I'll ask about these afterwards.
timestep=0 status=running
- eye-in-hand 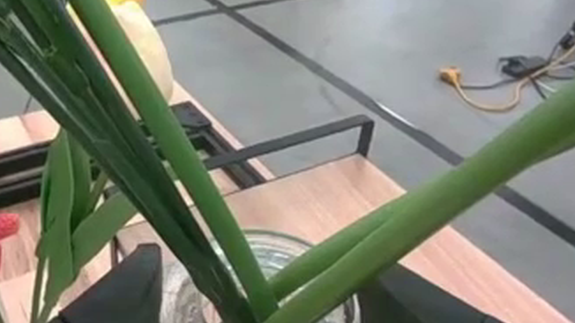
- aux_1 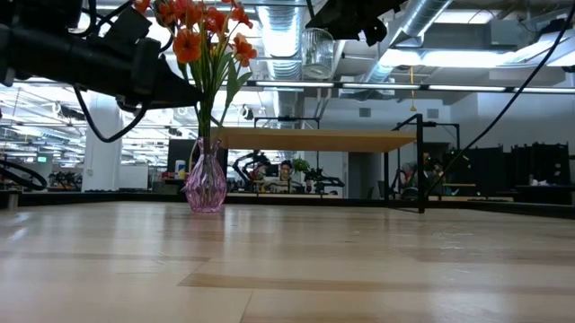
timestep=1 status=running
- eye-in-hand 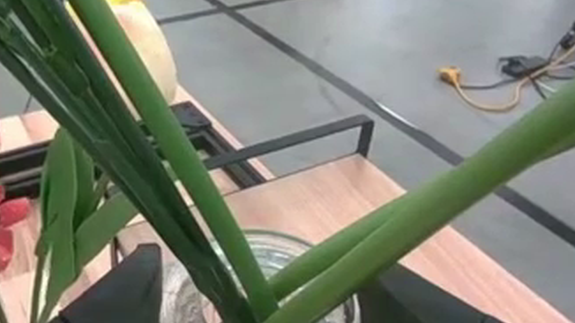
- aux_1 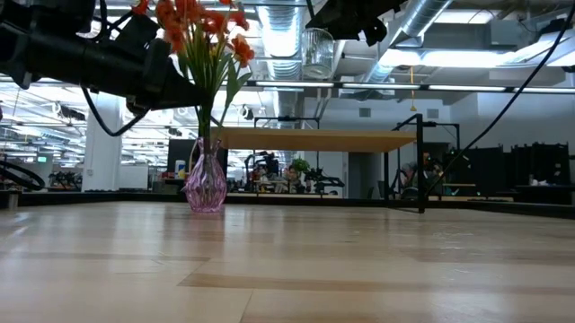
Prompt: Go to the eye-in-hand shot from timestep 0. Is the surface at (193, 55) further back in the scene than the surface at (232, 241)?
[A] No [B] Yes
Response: B

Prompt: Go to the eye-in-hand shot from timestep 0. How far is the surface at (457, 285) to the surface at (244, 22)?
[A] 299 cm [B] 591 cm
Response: A

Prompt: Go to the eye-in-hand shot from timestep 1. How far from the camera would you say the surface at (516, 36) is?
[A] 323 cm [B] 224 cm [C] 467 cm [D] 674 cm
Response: A

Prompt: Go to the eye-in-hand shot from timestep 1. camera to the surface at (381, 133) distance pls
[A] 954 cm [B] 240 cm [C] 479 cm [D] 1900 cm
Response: B

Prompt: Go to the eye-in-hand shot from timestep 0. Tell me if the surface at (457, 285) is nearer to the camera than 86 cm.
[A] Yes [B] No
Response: A

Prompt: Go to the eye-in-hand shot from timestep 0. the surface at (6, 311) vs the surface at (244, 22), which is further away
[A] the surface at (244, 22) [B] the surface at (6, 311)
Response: A

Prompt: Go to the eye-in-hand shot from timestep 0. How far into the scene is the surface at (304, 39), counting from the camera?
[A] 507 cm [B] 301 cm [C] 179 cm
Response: B

